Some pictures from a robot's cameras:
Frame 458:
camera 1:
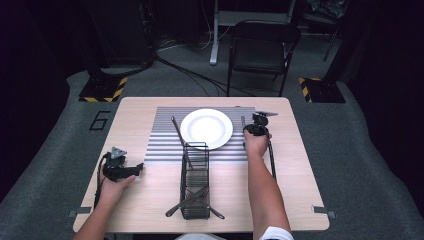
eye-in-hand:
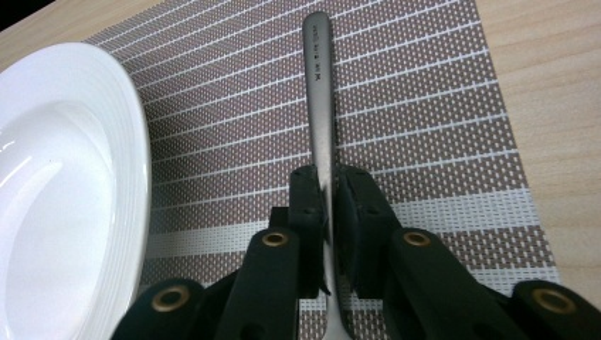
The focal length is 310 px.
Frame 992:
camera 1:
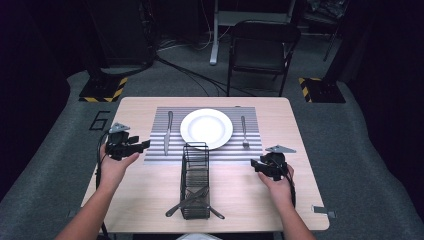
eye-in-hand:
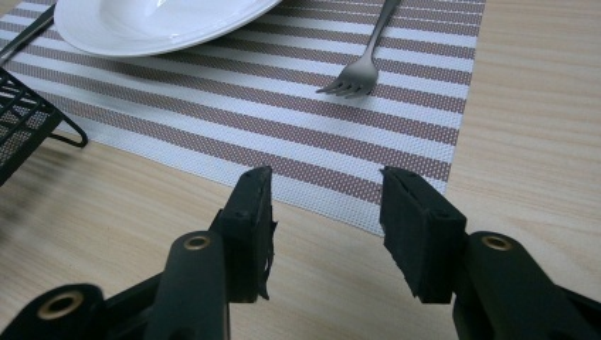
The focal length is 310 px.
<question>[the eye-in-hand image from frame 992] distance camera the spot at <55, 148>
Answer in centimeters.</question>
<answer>20.9 centimetres</answer>
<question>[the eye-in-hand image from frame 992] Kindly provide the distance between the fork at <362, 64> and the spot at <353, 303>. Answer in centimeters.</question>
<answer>14.5 centimetres</answer>
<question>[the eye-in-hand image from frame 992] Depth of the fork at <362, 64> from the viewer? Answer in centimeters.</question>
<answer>20.0 centimetres</answer>
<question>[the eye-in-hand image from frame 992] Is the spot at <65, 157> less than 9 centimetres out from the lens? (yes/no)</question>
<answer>no</answer>
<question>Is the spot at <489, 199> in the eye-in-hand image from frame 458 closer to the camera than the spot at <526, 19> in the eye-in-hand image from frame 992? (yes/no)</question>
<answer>yes</answer>
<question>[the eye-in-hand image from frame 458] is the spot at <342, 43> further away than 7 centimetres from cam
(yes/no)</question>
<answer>yes</answer>
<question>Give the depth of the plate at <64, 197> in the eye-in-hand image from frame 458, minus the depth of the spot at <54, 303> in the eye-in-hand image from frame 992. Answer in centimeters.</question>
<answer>11.6 centimetres</answer>
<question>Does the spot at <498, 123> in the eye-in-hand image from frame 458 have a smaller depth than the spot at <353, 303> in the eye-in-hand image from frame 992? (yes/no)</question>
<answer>yes</answer>
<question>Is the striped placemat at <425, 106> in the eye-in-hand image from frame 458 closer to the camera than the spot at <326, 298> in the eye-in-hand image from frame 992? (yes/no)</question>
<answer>yes</answer>
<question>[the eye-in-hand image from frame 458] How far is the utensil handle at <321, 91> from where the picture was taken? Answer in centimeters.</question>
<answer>12.6 centimetres</answer>
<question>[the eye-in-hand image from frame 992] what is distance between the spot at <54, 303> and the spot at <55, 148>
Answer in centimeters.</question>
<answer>20.2 centimetres</answer>
